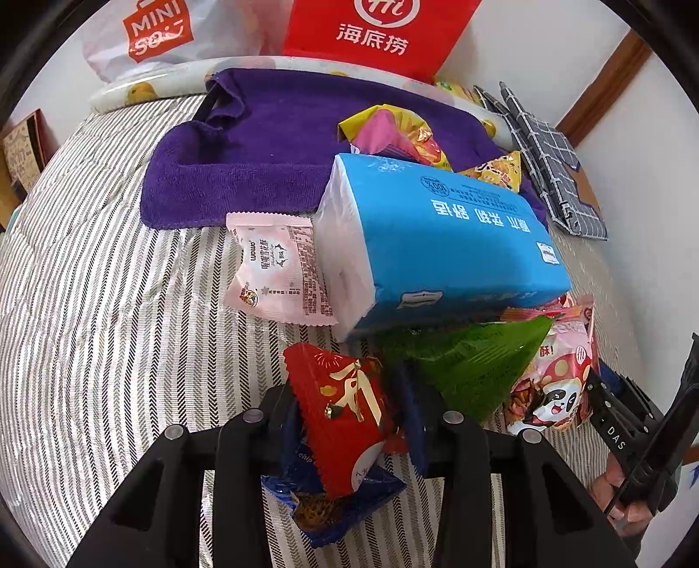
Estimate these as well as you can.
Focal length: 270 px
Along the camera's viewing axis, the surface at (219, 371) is 11.4 centimeters out.
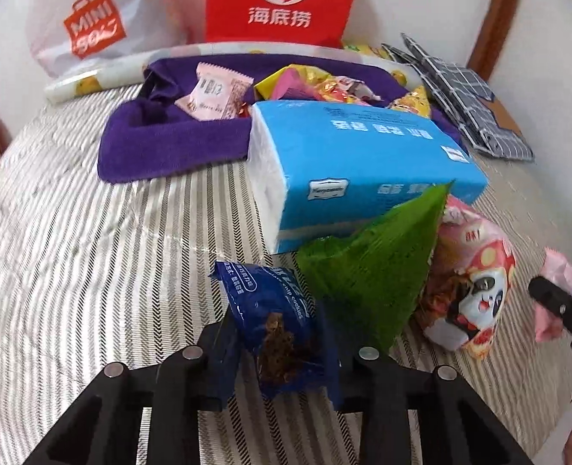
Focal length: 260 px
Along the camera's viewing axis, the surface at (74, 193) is 15.8 centimeters out.
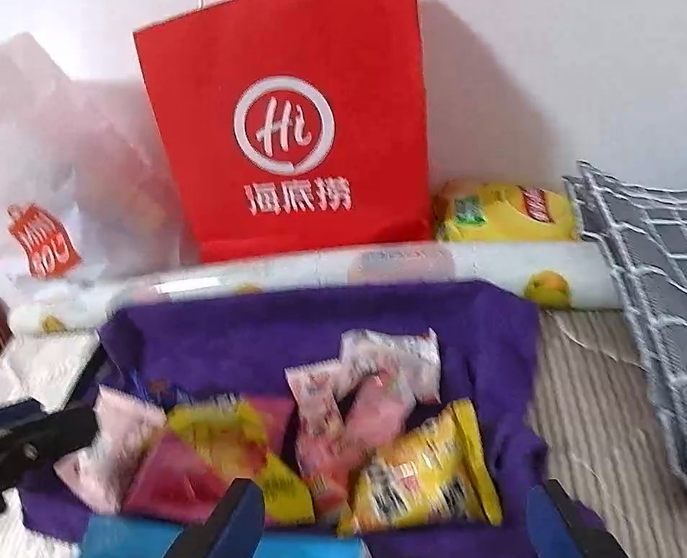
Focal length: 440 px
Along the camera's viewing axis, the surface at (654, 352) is 24.3 centimeters out.
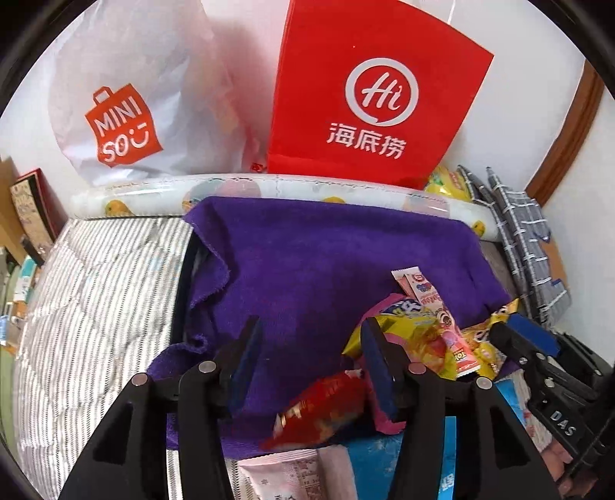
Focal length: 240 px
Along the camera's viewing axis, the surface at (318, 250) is 23.7 centimeters out.
